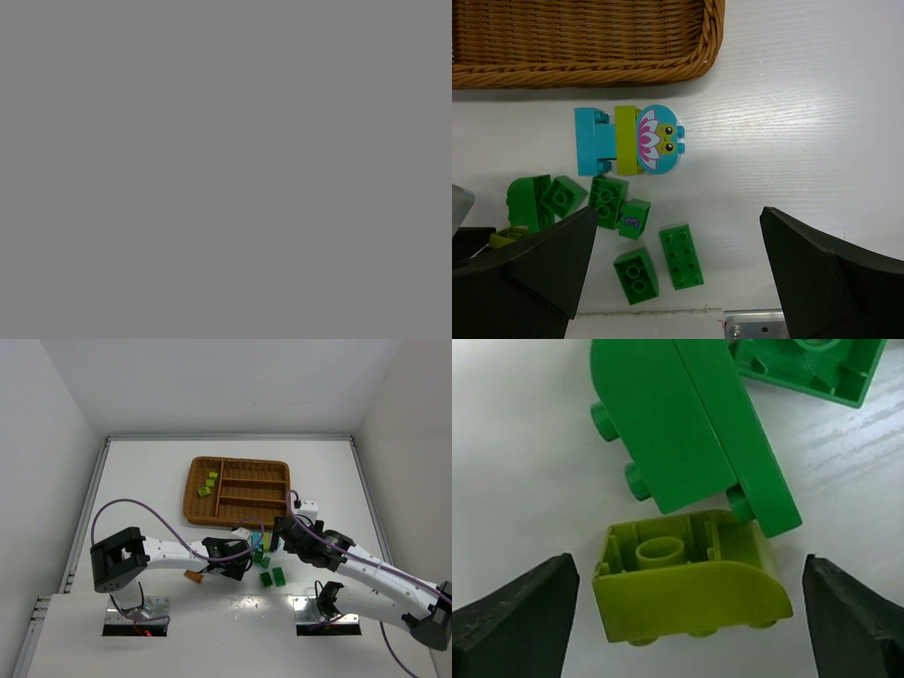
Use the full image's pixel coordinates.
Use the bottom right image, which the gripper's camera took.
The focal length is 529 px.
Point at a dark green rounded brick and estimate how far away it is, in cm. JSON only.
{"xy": [680, 402], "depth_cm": 11.0}
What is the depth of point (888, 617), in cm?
9.8
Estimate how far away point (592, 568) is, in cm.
15.8
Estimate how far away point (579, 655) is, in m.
0.170
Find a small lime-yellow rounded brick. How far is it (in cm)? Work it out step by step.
Position in the image: (693, 598)
Endpoints: (594, 589), (771, 564)
Apparent size = sqrt((771 - 594)^2 + (589 - 564)^2) = 179 px
True size ≈ 4.5 cm
Distance from the camera = focal length * true size / apparent size = 529 * 4.5 / 179 = 13.3 cm
